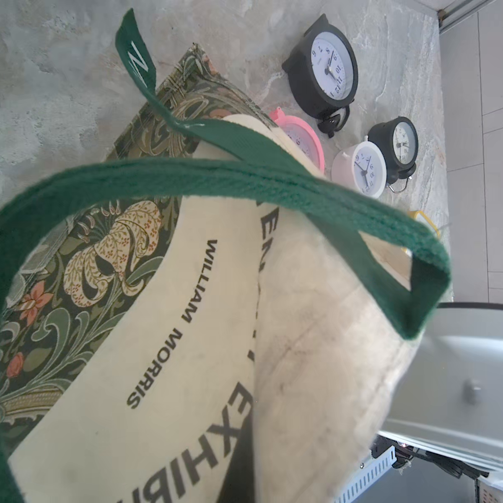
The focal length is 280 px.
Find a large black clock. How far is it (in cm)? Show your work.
Pixel: (319, 67)
Endpoints: (296, 45), (350, 102)
Size in the image = sqrt((350 - 296)^2 + (102 - 45)^2) = 79 px
Physical size: about 10.9 cm
Distance = focal length * physical size / size in the image = 280 * 10.9 / 79 = 38.6 cm
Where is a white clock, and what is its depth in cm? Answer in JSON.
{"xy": [358, 166], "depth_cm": 45.9}
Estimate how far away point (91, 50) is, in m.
0.280
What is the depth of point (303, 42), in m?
0.389
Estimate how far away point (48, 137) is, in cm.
26.5
